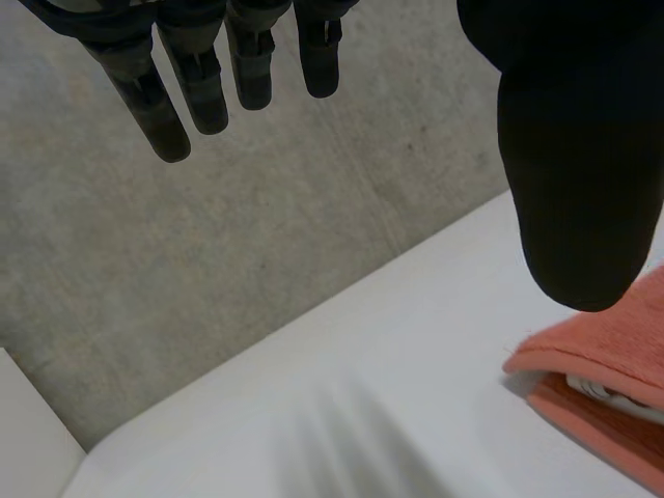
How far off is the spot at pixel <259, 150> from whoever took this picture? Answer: Around 24.4 inches.
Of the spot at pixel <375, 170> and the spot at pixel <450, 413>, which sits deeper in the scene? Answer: Farther: the spot at pixel <375, 170>
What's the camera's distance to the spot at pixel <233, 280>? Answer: I'd say 24.8 inches.
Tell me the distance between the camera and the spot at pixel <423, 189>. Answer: Depth: 27.4 inches.
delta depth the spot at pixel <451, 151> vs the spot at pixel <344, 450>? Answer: Just about 15.9 inches.
